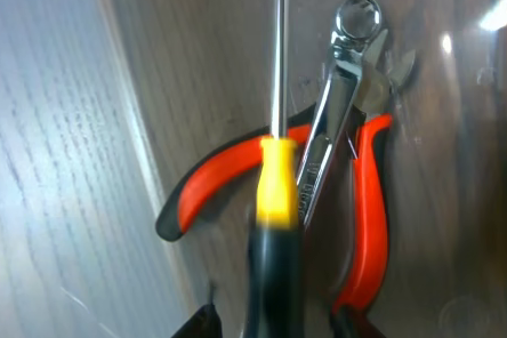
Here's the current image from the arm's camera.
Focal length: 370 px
### Taking x as the pixel column, increasing rightward, which object would argmin over x return: the long screwdriver at <279, 199> or the pliers at <368, 223>?
the long screwdriver

### Wiping the photo from its right edge toward its left edge, which gets reached sooner, the long screwdriver at <279, 199> or the pliers at <368, 223>?
the pliers

